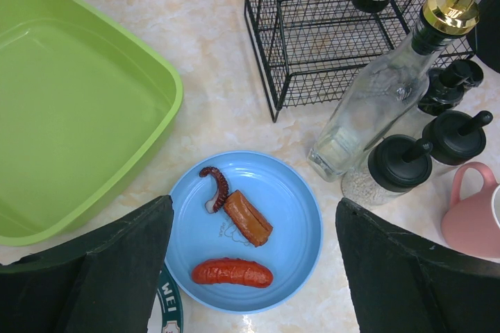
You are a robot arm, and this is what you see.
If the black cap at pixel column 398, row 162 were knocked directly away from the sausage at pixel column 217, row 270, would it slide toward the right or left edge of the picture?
right

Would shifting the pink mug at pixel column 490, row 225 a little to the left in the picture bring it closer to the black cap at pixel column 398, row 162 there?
yes

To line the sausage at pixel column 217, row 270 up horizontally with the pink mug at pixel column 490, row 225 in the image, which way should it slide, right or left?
right

